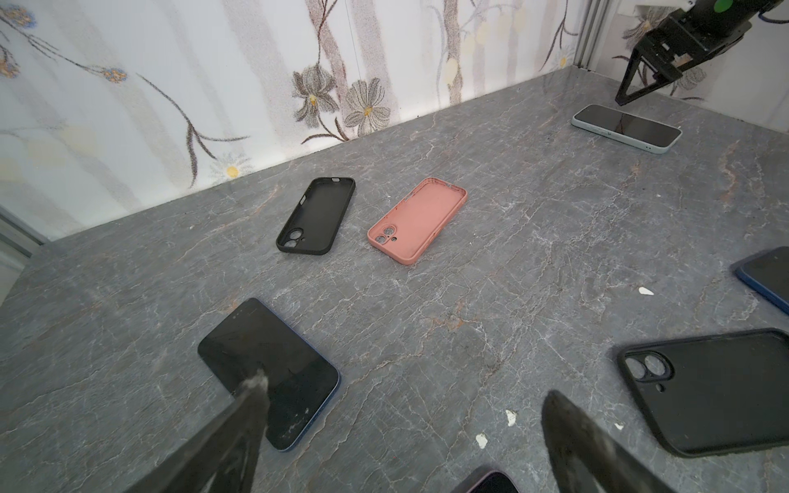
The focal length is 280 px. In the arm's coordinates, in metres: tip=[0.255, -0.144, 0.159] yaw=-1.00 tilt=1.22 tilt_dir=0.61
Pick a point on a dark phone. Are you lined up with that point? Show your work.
Dark phone: at (250, 343)
Spot straight below the gripper: (420, 467)
Error right in the picture ~ -0.166 m
Error up in the picture ~ 0.096 m
Picture right, in the arm's axes = (cos(yaw), sin(yaw)) = (cos(-1.00), sin(-1.00)) = (0.540, -0.841)
Picture up, in the arm's axes = (-sin(yaw), cos(yaw)) = (0.841, 0.540)
Move = error right * picture right + error up * picture up = -0.166 * (0.540, -0.841) + 0.096 * (0.841, 0.540) = (-0.009, 0.191) m
Target = tip + move = (0.255, -0.144) + (-0.009, 0.191) = (0.246, 0.047) m
Distance to move = sqrt((-0.009)**2 + 0.191**2) = 0.191 m
Lined up (within 0.02 m)? 0.191 >= 0.02, so no
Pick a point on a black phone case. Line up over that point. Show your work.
Black phone case: at (716, 404)
Spot straight below the gripper: (420, 467)
Error right in the picture ~ 0.231 m
Error up in the picture ~ 0.031 m
Picture right, in the arm's axes = (cos(yaw), sin(yaw)) = (cos(-1.00), sin(-1.00)) = (0.540, -0.841)
Picture up, in the arm's axes = (-sin(yaw), cos(yaw)) = (0.841, 0.540)
Move = error right * picture right + error up * picture up = 0.231 * (0.540, -0.841) + 0.031 * (0.841, 0.540) = (0.151, -0.178) m
Target = tip + move = (0.255, -0.144) + (0.151, -0.178) = (0.406, -0.322) m
Distance to move = sqrt(0.151**2 + (-0.178)**2) = 0.233 m
Lined up already (within 0.02 m)? 0.233 >= 0.02, so no
